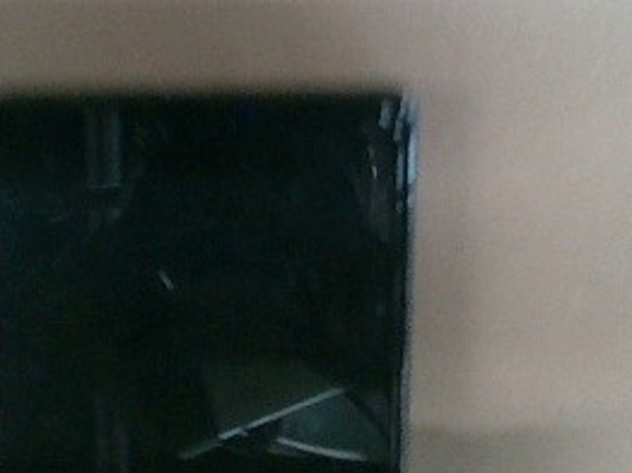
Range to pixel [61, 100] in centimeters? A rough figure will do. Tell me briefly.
I'd estimate 14 centimeters.
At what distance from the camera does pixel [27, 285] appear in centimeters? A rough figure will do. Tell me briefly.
Somewhere near 15 centimeters.
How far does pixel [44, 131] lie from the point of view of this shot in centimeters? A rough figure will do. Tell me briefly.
It's roughly 14 centimeters from the lens.
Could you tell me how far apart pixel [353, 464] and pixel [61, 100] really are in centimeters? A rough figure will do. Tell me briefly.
Straight line: 8 centimeters.
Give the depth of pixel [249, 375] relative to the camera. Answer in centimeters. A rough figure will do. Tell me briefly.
16 centimeters, roughly.
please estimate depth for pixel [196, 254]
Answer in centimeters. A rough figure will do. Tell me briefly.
Depth: 15 centimeters.
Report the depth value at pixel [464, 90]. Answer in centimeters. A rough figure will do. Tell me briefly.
The camera is 15 centimeters from pixel [464, 90].
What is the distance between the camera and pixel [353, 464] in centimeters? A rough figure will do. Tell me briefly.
16 centimeters from the camera.
